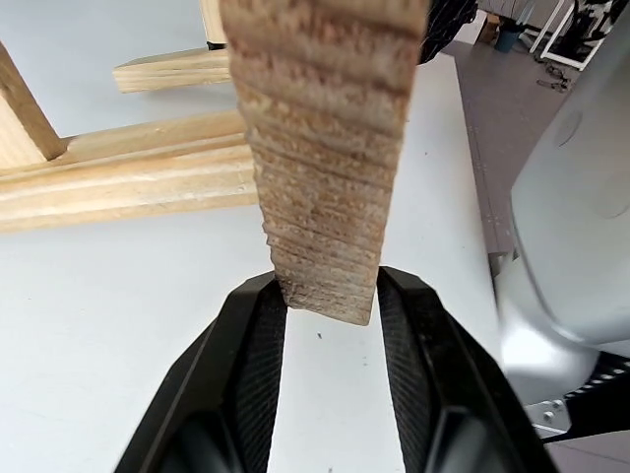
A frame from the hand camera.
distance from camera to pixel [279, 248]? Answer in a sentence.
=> It's about 7.8 cm away.
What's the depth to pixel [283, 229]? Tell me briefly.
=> Maybe 7.3 cm.
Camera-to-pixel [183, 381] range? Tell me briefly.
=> Looks like 6.0 cm.
